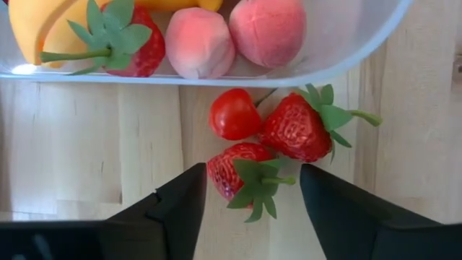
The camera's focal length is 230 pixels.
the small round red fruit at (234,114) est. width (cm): 2.2
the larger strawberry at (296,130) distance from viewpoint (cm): 9.8
